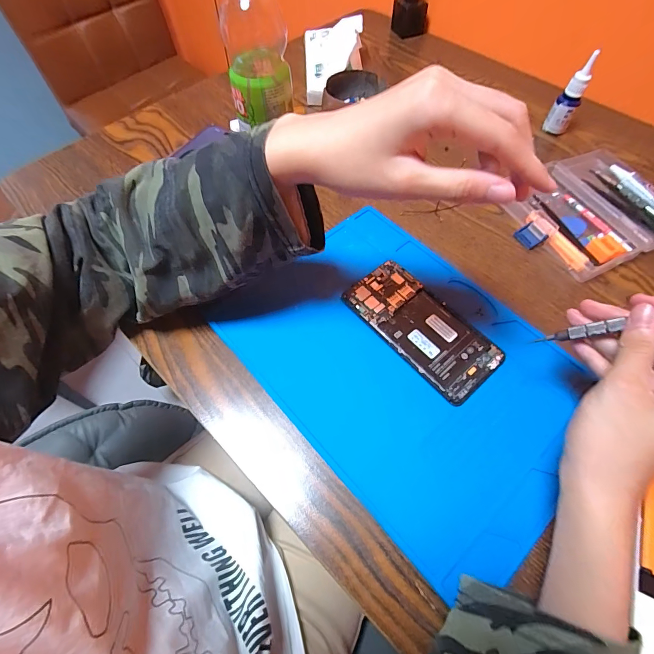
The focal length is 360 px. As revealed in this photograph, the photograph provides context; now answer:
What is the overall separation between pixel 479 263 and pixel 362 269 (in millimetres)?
127

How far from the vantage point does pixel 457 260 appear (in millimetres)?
395

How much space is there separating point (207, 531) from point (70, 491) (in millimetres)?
213

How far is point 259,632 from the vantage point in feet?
1.174

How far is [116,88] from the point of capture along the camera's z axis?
1.121 m

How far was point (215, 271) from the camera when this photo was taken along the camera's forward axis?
0.293 metres

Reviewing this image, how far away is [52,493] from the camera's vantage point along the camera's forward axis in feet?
0.867

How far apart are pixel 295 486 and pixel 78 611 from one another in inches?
6.26

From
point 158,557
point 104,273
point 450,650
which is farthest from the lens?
point 158,557

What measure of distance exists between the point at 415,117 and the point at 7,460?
32.9 cm

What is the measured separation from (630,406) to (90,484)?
39.6 centimetres

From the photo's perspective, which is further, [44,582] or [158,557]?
[158,557]

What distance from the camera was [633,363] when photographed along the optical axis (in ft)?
0.690

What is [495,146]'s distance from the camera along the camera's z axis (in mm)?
182

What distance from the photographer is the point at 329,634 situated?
1.435 ft

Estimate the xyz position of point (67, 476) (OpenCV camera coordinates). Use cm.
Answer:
(-20.6, 11.8, 28.9)

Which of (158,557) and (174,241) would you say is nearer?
(174,241)

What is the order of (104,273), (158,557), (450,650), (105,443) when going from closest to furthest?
(450,650) < (104,273) < (158,557) < (105,443)

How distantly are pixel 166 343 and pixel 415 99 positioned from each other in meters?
0.281

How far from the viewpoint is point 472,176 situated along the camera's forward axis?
0.632 feet

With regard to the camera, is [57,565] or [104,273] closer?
[57,565]

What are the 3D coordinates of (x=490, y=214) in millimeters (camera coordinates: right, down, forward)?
(192, -131, 428)

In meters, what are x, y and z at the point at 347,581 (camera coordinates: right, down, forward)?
(0.014, 0.177, 0.253)
